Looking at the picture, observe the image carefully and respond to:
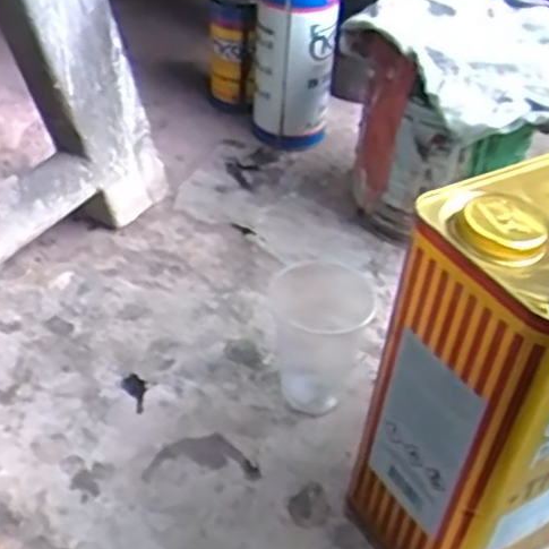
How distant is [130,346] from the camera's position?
2.168 feet

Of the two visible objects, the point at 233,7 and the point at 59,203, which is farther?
the point at 233,7

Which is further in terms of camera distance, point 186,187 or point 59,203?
point 186,187

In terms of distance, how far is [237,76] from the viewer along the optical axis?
92.2cm

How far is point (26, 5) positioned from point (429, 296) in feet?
1.23

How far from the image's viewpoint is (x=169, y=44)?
111.6cm

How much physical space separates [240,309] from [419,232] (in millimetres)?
325

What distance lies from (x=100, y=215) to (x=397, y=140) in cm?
29.2

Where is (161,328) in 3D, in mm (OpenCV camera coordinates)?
(-95, 46, 678)

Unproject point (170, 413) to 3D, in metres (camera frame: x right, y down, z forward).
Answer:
(-0.079, 0.105, 0.612)

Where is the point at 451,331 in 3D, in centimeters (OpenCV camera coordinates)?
(8.7, 2.8, 39.6)

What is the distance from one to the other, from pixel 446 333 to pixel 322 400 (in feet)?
0.79

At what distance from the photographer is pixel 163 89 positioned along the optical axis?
1003 millimetres

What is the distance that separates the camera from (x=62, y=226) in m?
0.78

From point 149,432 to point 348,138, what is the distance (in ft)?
1.54

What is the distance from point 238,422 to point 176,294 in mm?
152

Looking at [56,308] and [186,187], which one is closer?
[56,308]

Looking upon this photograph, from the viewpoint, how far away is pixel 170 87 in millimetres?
1006

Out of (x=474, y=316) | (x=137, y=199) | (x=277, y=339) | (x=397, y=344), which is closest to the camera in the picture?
(x=474, y=316)

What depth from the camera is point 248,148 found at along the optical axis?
89.1cm

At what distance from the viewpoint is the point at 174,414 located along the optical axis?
61.1 cm

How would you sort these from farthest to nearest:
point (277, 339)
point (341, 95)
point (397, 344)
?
point (341, 95)
point (277, 339)
point (397, 344)

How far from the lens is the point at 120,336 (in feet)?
2.19
